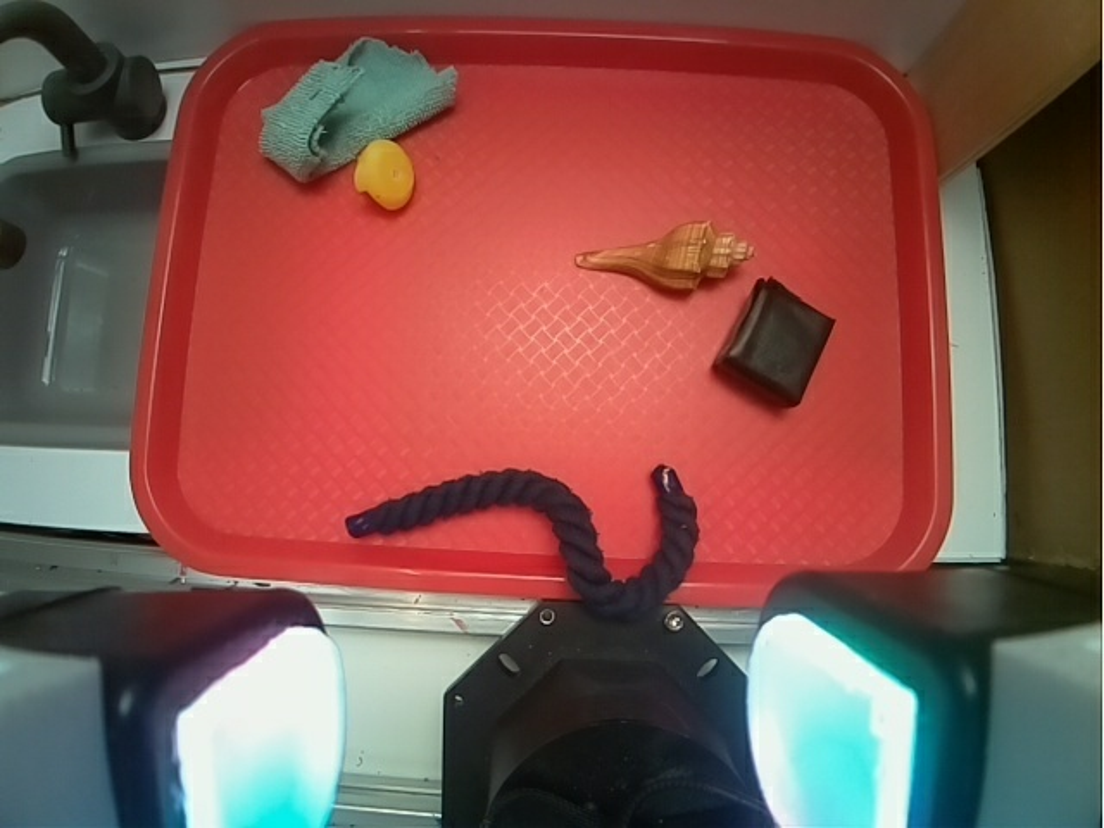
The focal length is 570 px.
- Should someone behind the camera, looking the same way, grab the glossy yellow rubber duck with their left or right hand if they want to reach across their body?
- Right
- When adding a border on one side to centre the glossy yellow rubber duck, which side gets the border, left or right?
- Left
